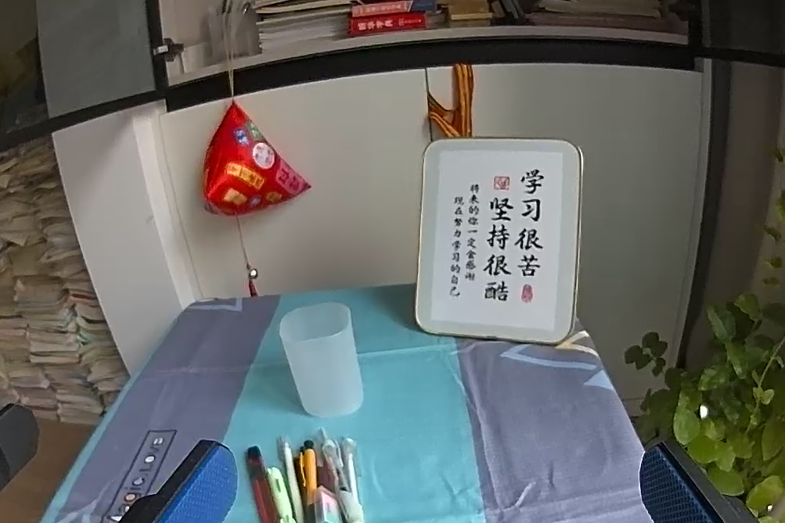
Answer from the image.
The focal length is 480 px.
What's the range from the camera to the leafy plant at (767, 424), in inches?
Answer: I'd say 21.4 in.
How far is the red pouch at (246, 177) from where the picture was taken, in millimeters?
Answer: Roughly 720 mm from the viewpoint.
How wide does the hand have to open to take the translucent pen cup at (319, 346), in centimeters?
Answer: That'd be about 6.5 cm.
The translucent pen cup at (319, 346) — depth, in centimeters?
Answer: Estimated at 43.2 cm.
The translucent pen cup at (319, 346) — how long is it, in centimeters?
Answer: Somewhere around 11.5 cm.
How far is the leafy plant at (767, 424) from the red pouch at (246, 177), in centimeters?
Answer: Close to 87.2 cm.
